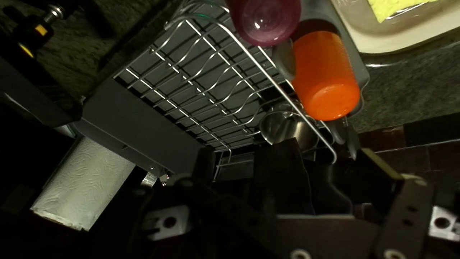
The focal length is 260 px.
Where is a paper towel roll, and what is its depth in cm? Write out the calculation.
Pixel: (86, 183)
Opposite edges: (58, 169), (107, 205)
Apparent span = √((107 - 58)² + (205 - 169)²) = 61 px
Actual span ≈ 13.1 cm
Distance = focal length × actual span / apparent span = 260 × 13.1 / 61 = 55.8 cm
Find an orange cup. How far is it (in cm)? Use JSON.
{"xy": [325, 77], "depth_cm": 26.6}
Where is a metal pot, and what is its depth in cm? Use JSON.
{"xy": [288, 125], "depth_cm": 42.7}
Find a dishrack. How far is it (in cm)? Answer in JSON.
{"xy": [201, 78], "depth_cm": 45.6}
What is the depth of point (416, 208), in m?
0.092
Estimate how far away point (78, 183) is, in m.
0.561
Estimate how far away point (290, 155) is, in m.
0.412
